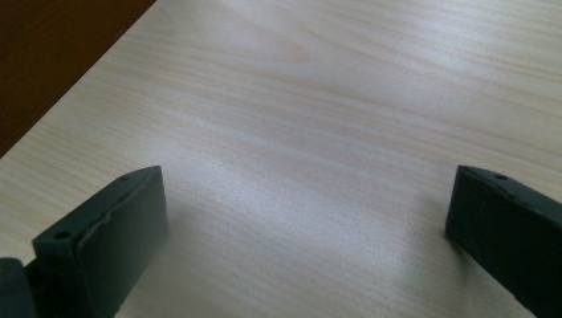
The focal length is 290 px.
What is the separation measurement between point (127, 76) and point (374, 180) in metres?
0.114

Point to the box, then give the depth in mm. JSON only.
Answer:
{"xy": [53, 53], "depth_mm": 113}

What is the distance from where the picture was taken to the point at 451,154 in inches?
4.31

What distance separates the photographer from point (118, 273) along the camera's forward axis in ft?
0.198

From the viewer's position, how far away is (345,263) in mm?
93

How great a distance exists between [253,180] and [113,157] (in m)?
0.055

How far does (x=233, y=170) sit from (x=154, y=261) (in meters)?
0.040

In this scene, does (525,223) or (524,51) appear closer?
(525,223)

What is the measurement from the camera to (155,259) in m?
0.093

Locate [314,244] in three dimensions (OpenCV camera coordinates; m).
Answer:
(0.011, 0.028, 0.095)

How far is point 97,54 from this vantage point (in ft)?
0.429

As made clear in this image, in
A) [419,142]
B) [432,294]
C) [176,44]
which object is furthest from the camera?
[176,44]

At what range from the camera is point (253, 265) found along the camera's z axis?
0.304 feet

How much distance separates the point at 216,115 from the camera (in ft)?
0.387

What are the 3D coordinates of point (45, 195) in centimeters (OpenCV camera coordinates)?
(-8.5, 1.3, 10.3)

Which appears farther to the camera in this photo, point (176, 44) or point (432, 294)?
point (176, 44)

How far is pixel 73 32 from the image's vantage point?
0.384 ft

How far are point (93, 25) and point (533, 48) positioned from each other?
7.79 inches
